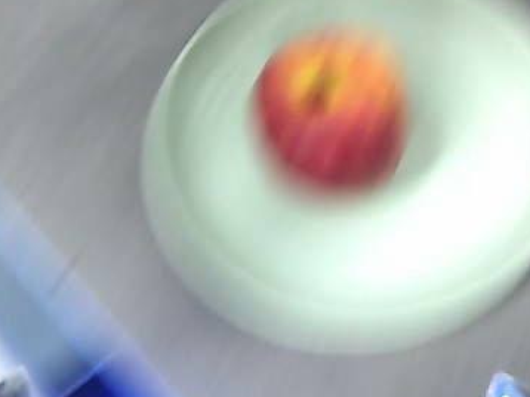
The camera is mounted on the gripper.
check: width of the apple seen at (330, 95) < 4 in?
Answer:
Yep.
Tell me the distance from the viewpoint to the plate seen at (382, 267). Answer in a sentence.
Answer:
Measured from the camera, the plate seen at (382, 267) is 32.1 cm away.
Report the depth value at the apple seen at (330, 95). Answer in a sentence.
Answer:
The distance between the lens and the apple seen at (330, 95) is 29.1 cm.
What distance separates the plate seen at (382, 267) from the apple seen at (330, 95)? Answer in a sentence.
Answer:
The actual distance between the plate seen at (382, 267) and the apple seen at (330, 95) is close to 8.5 cm.
